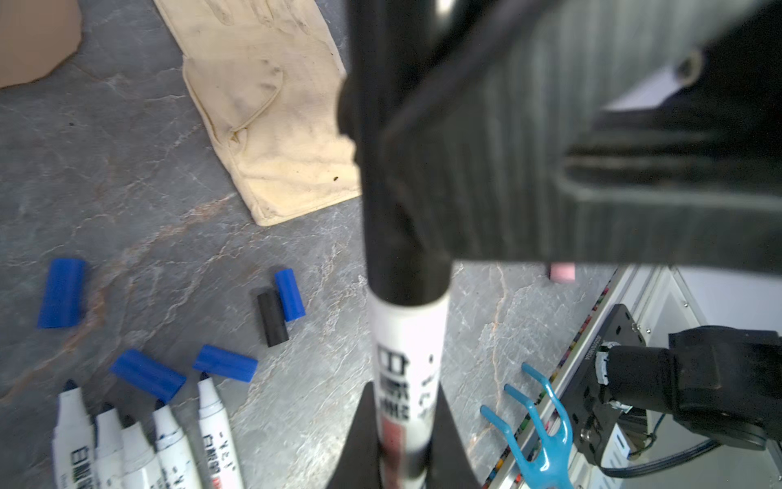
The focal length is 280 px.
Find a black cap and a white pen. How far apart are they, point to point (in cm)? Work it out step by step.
Black cap: pixel (275, 328), depth: about 18.5 cm
White pen: pixel (175, 454), depth: about 15.0 cm
Gap across the image: about 6.6 cm
Depth gap = 18.5 - 15.0 = 3.5 cm
Straight-line distance = sqrt(gap across the image^2 + depth gap^2) = sqrt(6.6^2 + 3.5^2) = 7.5 cm
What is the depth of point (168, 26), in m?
0.211
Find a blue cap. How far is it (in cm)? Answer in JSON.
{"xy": [137, 369], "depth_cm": 15.2}
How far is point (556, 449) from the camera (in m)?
0.253
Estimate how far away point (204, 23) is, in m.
0.215
